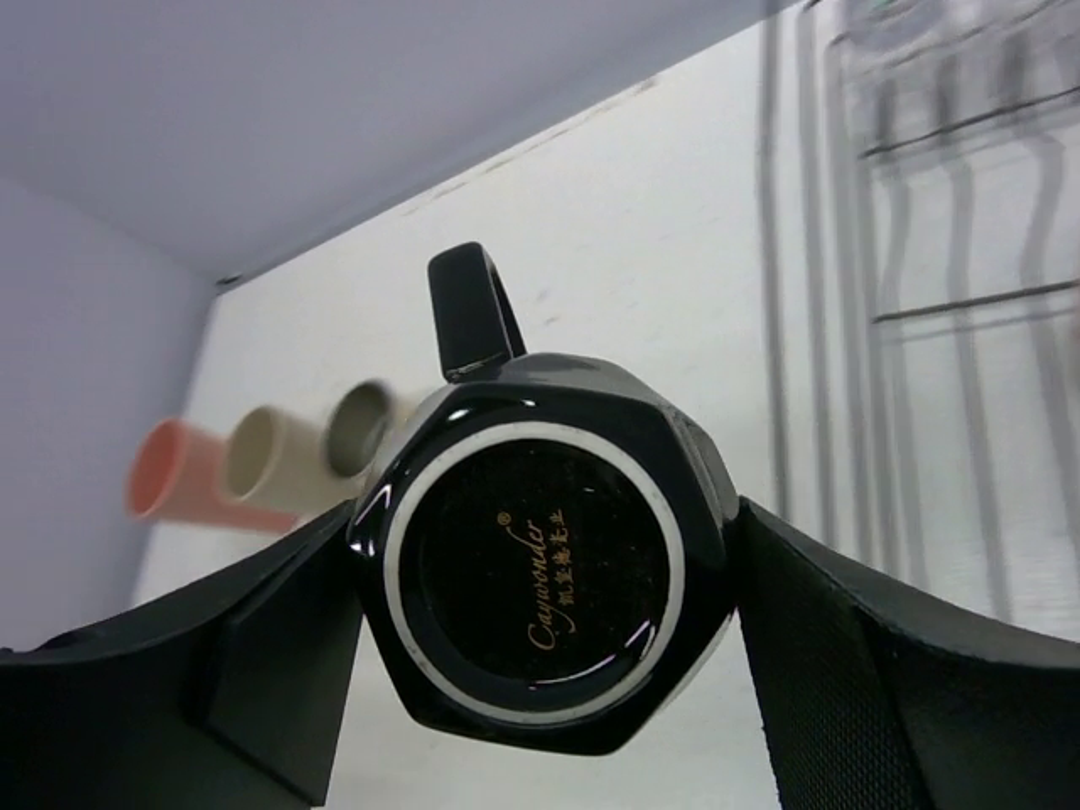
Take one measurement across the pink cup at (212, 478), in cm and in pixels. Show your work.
Actual span ≈ 7.1 cm
Opposite edges: (208, 524), (217, 438)
Span in the image = √((217 − 208)² + (524 − 438)²) = 86 px
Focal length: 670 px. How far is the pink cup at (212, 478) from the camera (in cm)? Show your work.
Distance = focal length × actual span ÷ span in the image = 670 × 7.1 ÷ 86 = 55.3 cm
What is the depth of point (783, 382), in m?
0.385
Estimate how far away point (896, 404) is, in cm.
34.4
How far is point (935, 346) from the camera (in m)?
0.343
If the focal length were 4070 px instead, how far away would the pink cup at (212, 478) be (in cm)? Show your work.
Distance = focal length × actual span ÷ span in the image = 4070 × 7.1 ÷ 86 = 336.0 cm
